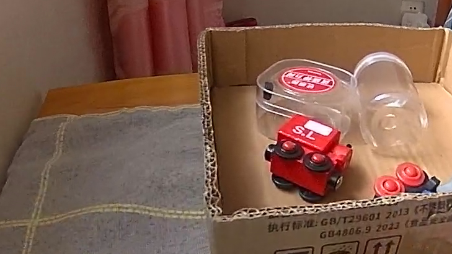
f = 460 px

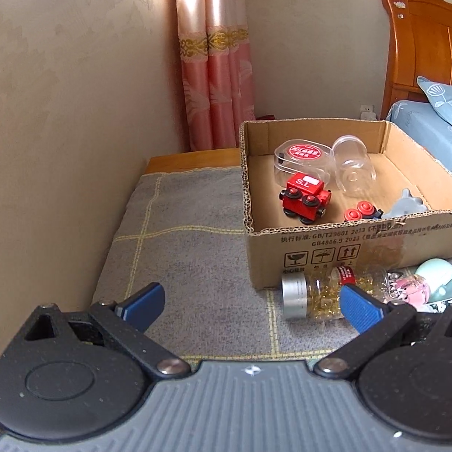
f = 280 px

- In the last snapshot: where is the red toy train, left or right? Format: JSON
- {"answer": "right"}
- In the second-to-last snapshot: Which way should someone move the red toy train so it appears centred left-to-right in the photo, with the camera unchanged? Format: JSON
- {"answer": "left"}
